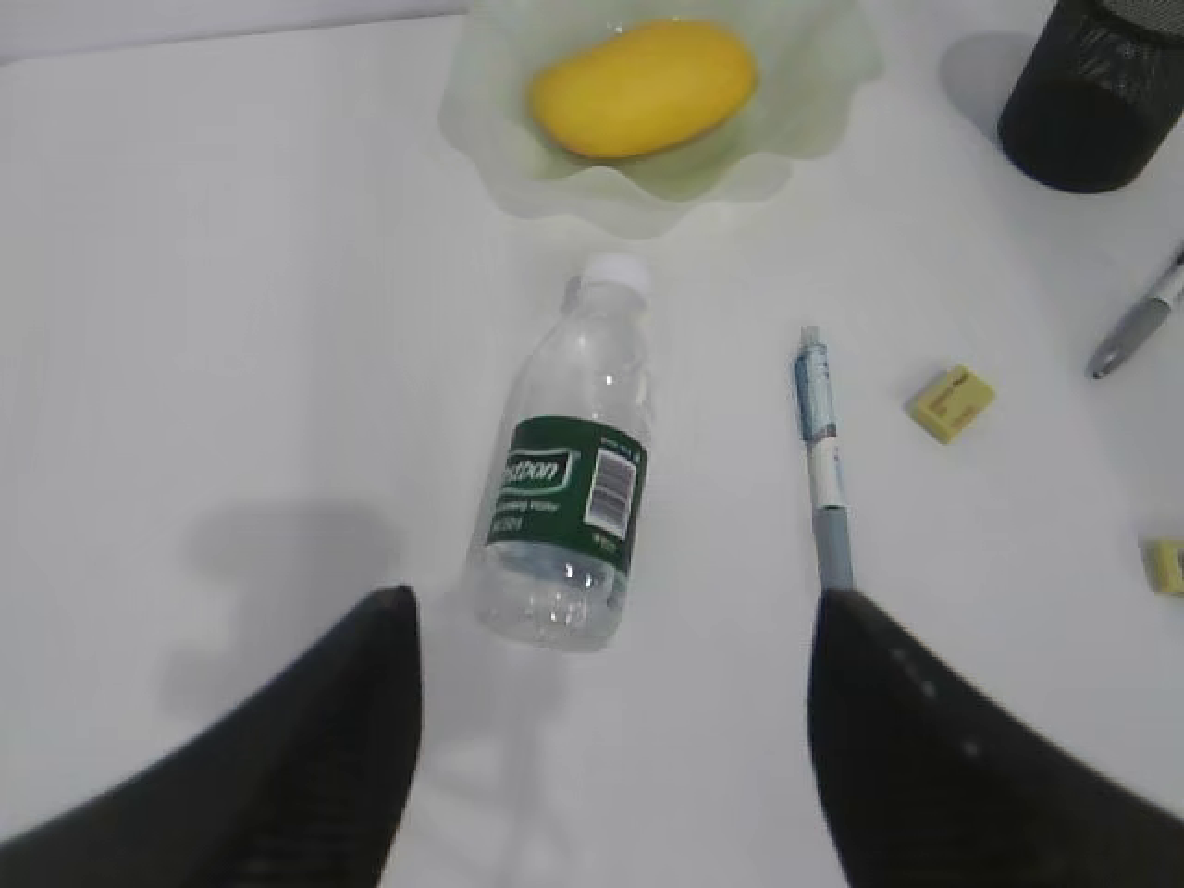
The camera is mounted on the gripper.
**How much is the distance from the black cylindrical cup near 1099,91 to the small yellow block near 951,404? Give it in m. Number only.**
0.167

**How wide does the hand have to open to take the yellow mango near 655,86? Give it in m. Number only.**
0.060

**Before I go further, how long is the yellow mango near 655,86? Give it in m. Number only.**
0.109

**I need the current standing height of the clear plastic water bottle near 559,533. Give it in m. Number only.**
0.055

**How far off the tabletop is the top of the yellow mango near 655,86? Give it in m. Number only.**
0.054

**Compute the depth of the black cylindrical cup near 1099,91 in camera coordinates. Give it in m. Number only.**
0.429

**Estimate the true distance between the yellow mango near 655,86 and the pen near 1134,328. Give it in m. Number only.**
0.253

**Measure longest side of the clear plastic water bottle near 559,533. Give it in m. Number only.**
0.173

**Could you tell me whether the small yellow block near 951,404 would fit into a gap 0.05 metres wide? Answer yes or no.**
Yes.

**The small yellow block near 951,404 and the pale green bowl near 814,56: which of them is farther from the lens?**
pale green bowl

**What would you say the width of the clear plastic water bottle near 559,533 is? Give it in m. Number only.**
0.055

